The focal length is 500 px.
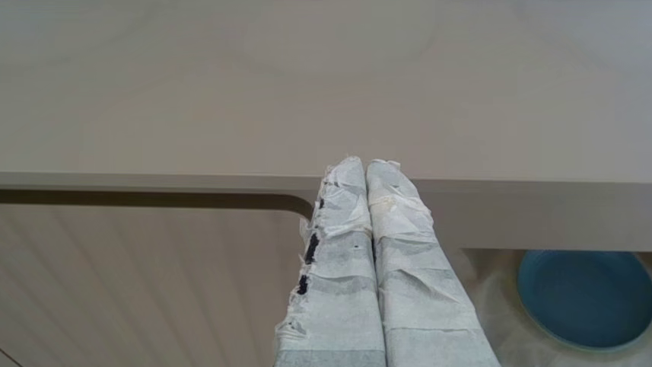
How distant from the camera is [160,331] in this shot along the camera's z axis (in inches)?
20.55

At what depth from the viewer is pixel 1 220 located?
38.0 centimetres

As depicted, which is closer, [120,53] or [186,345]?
[120,53]

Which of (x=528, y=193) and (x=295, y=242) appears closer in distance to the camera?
(x=528, y=193)

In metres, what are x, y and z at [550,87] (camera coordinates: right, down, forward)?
(0.181, -0.077, 0.404)

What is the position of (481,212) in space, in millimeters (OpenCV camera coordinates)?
(112, 21, 356)

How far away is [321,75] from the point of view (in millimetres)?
416

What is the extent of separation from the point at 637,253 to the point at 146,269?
2.305ft

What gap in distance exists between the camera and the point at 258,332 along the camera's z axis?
1.687 ft

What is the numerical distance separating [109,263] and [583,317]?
0.63 metres

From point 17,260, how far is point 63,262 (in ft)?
0.13

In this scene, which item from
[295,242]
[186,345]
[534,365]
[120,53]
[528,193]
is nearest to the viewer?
[528,193]

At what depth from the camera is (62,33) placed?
46.6 centimetres

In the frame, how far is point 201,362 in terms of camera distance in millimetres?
585

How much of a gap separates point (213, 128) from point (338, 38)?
0.15 meters

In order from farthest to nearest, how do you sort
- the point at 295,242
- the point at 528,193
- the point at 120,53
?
1. the point at 120,53
2. the point at 295,242
3. the point at 528,193

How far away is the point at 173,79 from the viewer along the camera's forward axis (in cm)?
41.5

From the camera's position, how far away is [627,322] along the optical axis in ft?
2.23

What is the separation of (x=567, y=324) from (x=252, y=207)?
54.9 centimetres

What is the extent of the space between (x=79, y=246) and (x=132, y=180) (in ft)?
0.35

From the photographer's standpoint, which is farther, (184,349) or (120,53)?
(184,349)

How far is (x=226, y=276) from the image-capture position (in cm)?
43.2

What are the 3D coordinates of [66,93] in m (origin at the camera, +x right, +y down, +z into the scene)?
(-0.213, -0.074, 0.406)
